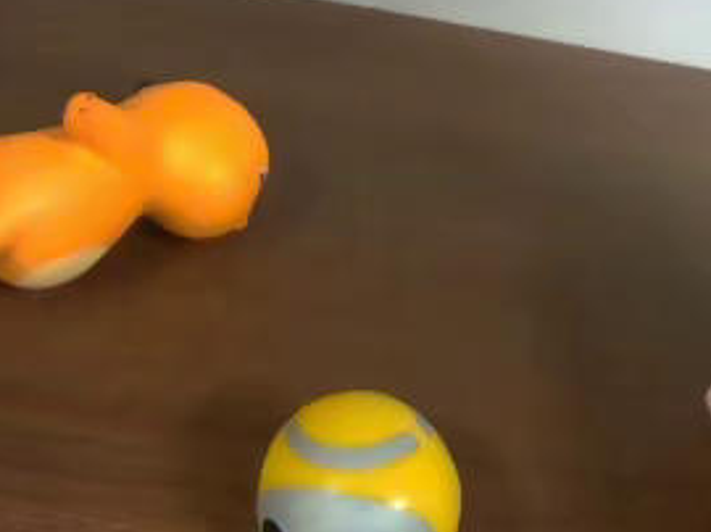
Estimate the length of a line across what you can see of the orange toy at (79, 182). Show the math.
True span ≈ 6.9 cm
Edges: (71, 97), (87, 268)
Apparent span = √((87 − 71)² + (268 − 97)²) = 172 px
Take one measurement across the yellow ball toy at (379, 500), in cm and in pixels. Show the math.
True span ≈ 5.7 cm
Edges: (259, 500), (459, 500)
Apparent span = 459 − 259 = 200 px
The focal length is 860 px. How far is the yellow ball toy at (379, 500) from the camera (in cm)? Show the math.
Depth = focal length × true span ÷ apparent span = 860 × 5.7 ÷ 200 = 24.5 cm
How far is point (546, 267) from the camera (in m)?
0.400
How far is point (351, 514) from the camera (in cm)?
22.5
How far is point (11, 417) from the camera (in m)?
0.285
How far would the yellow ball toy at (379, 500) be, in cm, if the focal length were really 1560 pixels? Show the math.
Depth = focal length × true span ÷ apparent span = 1560 × 5.7 ÷ 200 = 44.5 cm
